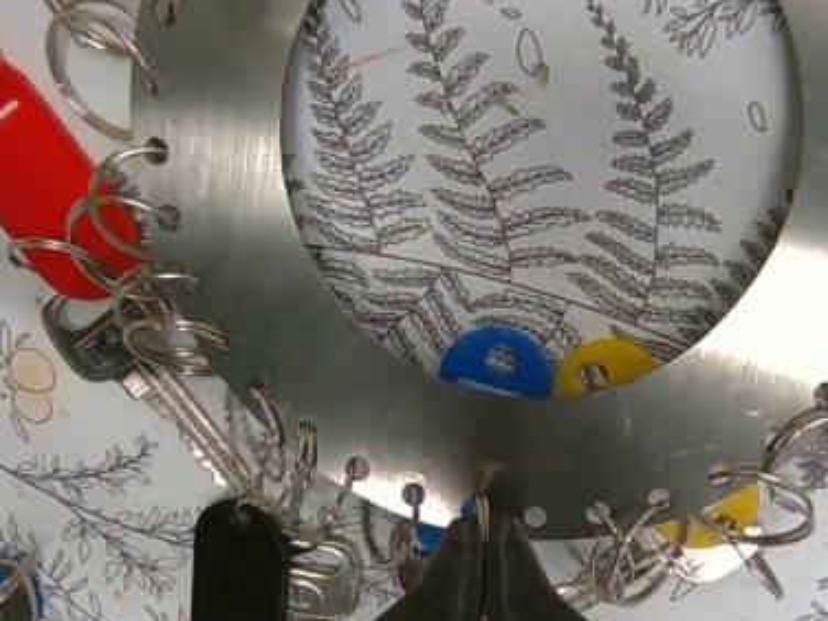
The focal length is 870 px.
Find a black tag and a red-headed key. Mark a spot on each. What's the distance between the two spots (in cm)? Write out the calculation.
Black tag: at (241, 545), depth ≈ 18.3 cm
Red-headed key: at (5, 142), depth ≈ 15.9 cm
Offset in the image plane ≈ 8.6 cm
Depth offset = 18.3 − 15.9 = 2.4 cm
Total distance = √(offset in the image plane² + depth offset²) = √(8.6² + 2.4²) = 8.9 cm
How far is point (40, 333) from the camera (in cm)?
17.5
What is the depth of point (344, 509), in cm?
18.1
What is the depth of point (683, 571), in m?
0.175
